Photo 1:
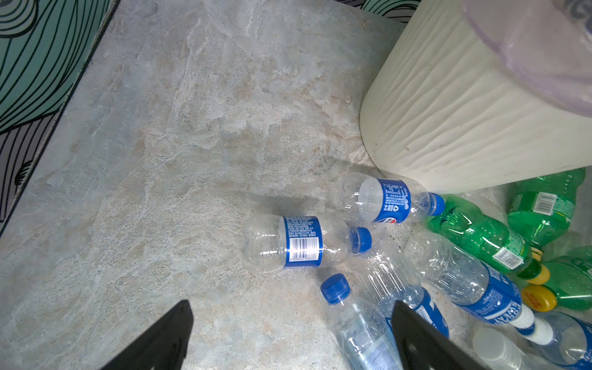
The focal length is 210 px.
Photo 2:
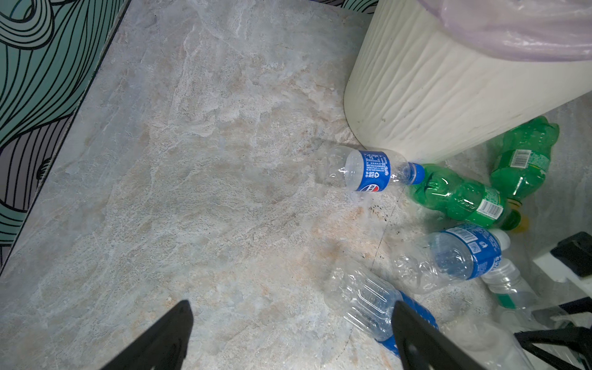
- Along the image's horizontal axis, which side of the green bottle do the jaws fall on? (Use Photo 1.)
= left
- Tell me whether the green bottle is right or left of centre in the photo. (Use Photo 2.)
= right
